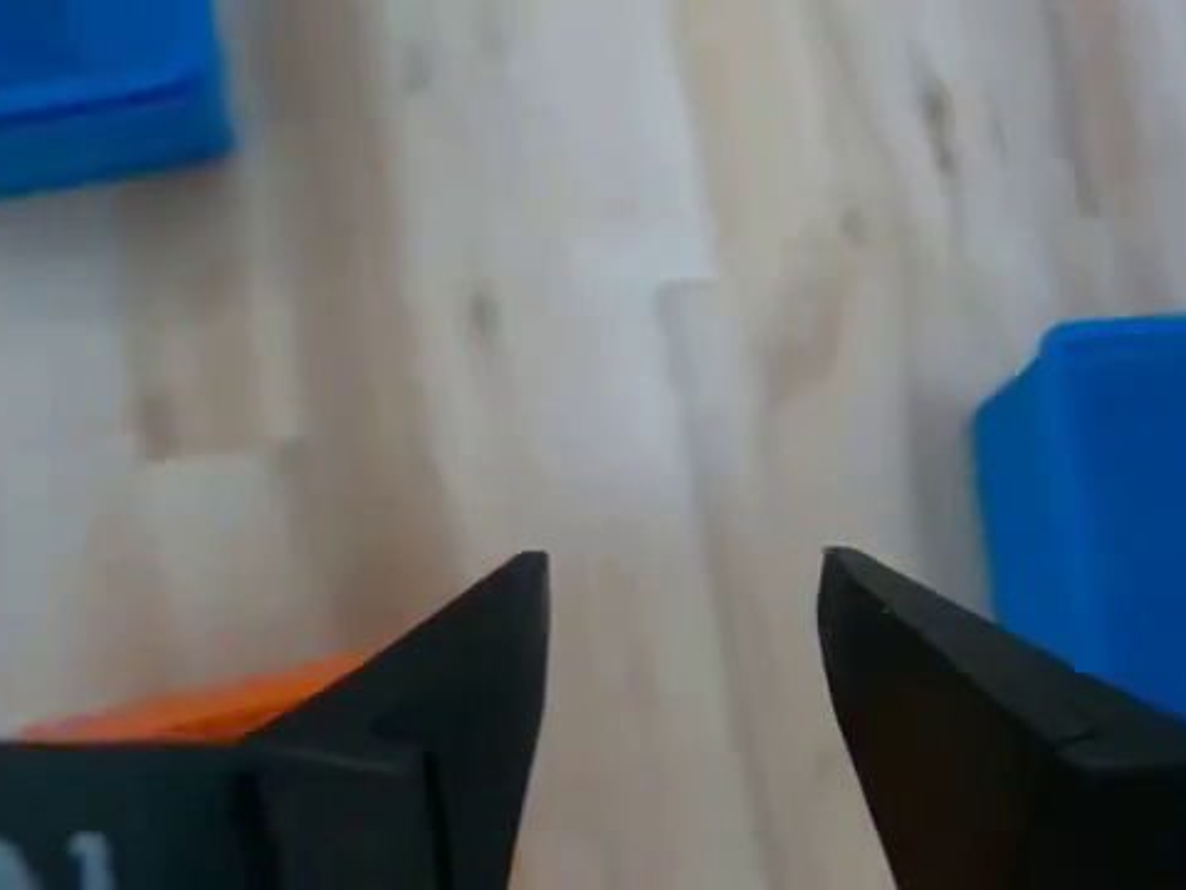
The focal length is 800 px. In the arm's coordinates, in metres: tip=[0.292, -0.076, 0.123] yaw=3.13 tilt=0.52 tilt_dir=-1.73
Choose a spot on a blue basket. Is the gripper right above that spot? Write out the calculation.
Blue basket: pixel (1184, 436)
Where the gripper would land: (603, 579)
Offset right in the picture ≈ 0.186 m
Offset up in the picture ≈ 0.047 m
Picture right, in the arm's axes = (cos(yaw), sin(yaw)) = (cos(3.13), sin(3.13)) = (-1.000, 0.012)
Picture up, in the arm's axes = (-sin(yaw), cos(yaw)) = (-0.012, -1.000)
Move = offset right × picture right + offset up × picture up = 0.186 × (-1.000, 0.012) + 0.047 × (-0.012, -1.000) = (-0.187, -0.045) m
New position = tip + move = (0.292, -0.076) + (-0.187, -0.045) = (0.105, -0.121) m
Length of the move = √((-0.187)² + (-0.045)²) = 0.192 m
Lined up (within 0.02 m)? 0.192 ≥ 0.02, so no
